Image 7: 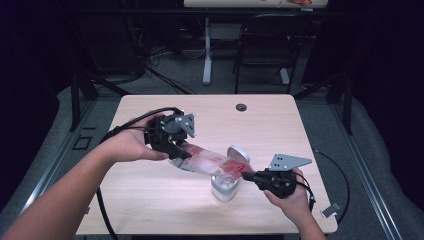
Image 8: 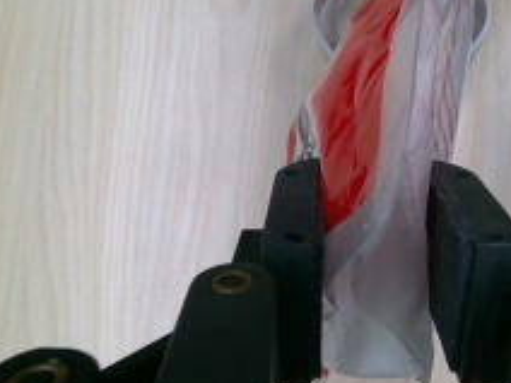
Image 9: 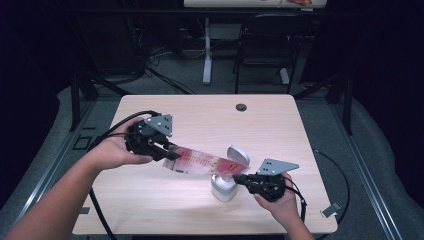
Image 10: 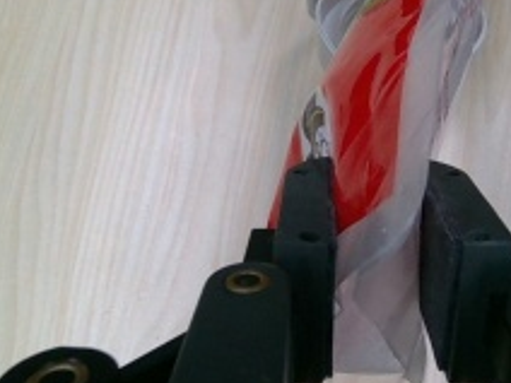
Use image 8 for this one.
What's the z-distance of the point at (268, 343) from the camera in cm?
Its depth is about 6.5 cm.
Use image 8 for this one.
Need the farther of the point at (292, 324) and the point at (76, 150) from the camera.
The point at (76, 150) is further.
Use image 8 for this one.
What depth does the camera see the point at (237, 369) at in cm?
Depth: 6.1 cm.
